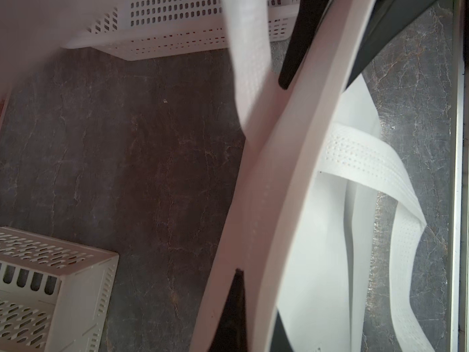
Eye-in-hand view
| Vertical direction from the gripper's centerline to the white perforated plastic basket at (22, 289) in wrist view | Down. |
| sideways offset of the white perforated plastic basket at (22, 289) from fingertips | 33.7 cm left. |
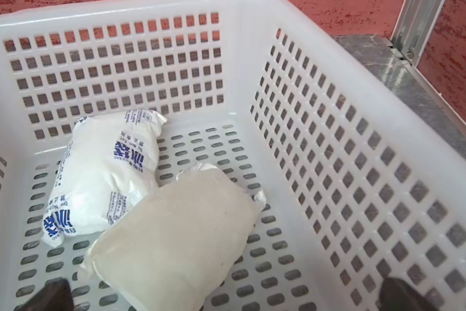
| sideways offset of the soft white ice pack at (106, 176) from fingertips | 7.8 cm left. |
